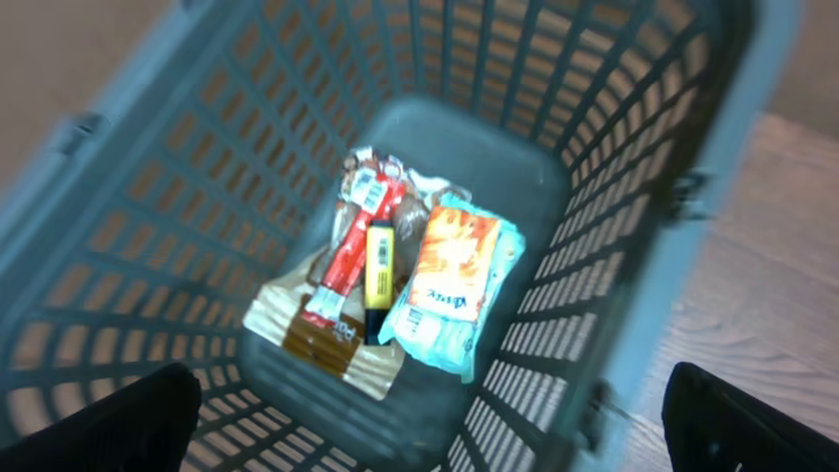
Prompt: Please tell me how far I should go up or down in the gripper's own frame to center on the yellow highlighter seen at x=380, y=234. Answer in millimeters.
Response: down 98 mm

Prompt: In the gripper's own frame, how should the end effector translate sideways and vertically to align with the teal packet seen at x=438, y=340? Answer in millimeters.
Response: right 12 mm, down 129 mm

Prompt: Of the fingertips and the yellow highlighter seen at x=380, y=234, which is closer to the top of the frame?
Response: the yellow highlighter seen at x=380, y=234

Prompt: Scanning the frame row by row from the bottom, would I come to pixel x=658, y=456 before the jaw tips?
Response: yes

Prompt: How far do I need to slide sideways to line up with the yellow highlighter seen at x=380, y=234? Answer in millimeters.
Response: left 38 mm

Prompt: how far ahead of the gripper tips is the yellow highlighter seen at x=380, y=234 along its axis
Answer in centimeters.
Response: 28 cm

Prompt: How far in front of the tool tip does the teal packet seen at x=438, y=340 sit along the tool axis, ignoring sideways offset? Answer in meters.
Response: 0.17 m

